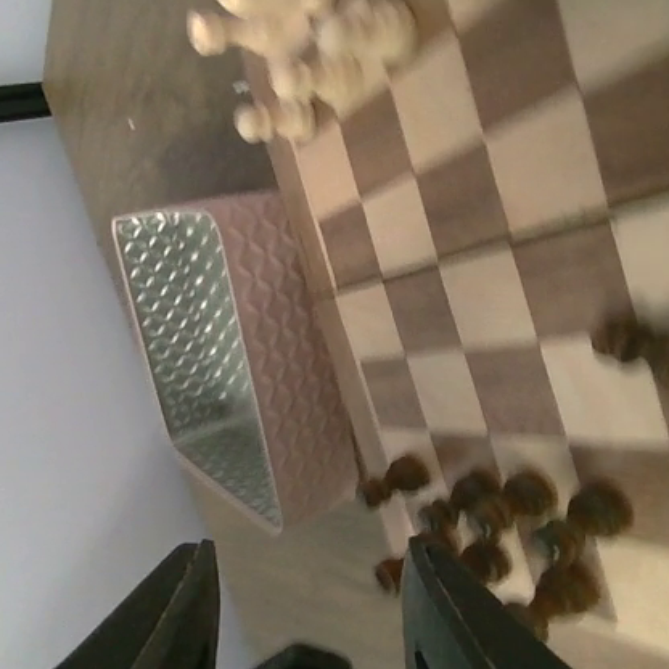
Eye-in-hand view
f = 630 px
**Which way is the metal tin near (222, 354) from the gripper, left or right? Tell me briefly.**
The metal tin is positioned to the gripper's left.

